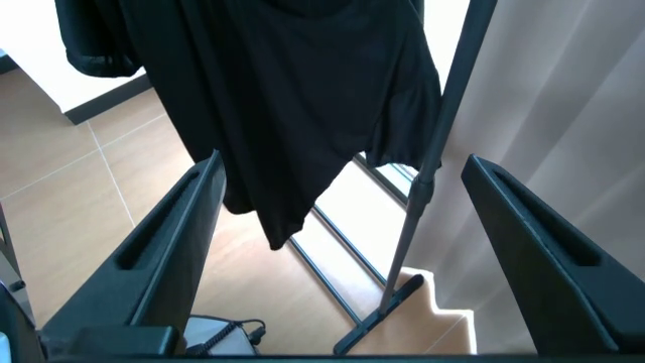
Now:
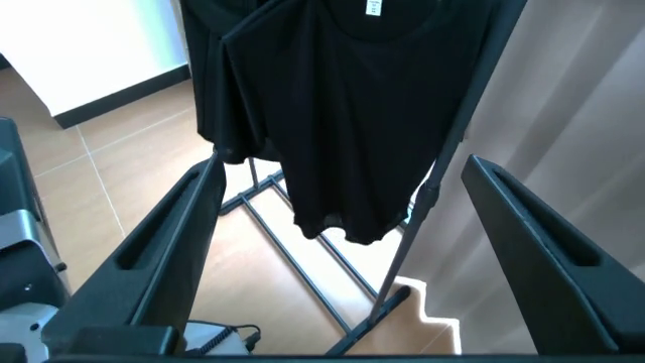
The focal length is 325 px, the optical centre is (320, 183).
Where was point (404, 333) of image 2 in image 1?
[416, 324]
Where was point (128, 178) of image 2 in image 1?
[137, 172]
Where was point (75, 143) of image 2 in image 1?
[86, 139]
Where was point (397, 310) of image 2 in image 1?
[409, 300]
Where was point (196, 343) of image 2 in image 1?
[198, 339]
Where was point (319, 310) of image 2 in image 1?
[328, 300]
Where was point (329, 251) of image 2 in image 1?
[337, 239]
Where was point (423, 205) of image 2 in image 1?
[418, 201]
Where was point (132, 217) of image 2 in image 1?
[142, 210]
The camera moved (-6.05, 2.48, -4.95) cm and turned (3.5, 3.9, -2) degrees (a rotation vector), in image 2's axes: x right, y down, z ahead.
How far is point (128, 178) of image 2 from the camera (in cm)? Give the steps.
In image 1: (137, 172)
Lens distortion: small
Without the rotation = (137, 172) rotated by (-3.5, -3.9, 2) degrees = (107, 185)
Disparity in x = 107 - 128 = -21 px
Pixels from centre = 107 - 320 = -213 px
Depth = (focal length · move right - pixels from centre · move ahead) / disparity = (325 · (-6.05) - (-213) · (-4.95)) / (-21) = (-1966.25 - 1054.35) / (-21) = -3020.6 / (-21) = 143.8 cm
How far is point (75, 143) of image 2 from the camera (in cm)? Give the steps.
In image 1: (86, 139)
Lens distortion: small
Without the rotation = (86, 139) rotated by (-3.5, -3.9, 2) degrees = (54, 148)
Disparity in x = 54 - 75 = -21 px
Pixels from centre = 54 - 320 = -266 px
Depth = (focal length · move right - pixels from centre · move ahead) / disparity = (325 · (-6.05) - (-266) · (-4.95)) / (-21) = (-1966.25 - 1316.7) / (-21) = -3282.95 / (-21) = 156.3 cm
